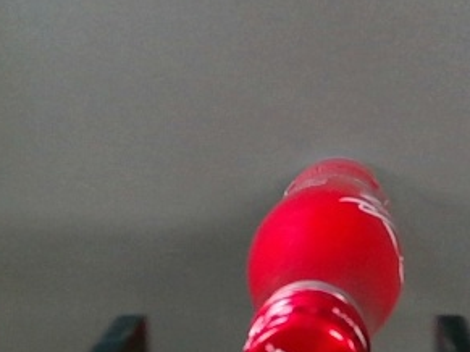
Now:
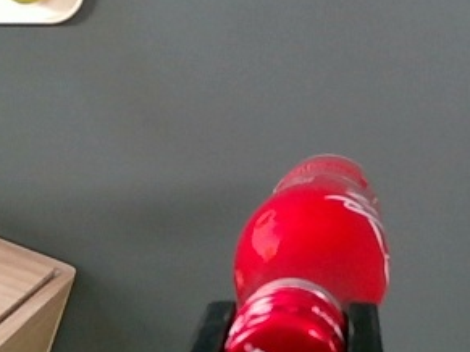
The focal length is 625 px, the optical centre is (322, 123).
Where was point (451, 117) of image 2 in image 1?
out of view
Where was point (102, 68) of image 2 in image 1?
out of view
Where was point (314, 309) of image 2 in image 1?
moved
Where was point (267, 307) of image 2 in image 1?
moved
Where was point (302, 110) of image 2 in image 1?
out of view
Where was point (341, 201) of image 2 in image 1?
moved
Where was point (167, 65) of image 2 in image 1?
[59, 289]
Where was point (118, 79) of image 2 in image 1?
out of view
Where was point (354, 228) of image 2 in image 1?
moved
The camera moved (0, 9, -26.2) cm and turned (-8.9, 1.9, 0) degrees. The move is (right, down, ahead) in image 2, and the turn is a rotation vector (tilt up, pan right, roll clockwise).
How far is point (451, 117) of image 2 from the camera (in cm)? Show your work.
In image 1: out of view, so can't triangulate
Depth by eye ≈ 59.1 cm
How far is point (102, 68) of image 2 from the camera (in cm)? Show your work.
In image 1: out of view, so can't triangulate
Depth by eye ≈ 58.5 cm
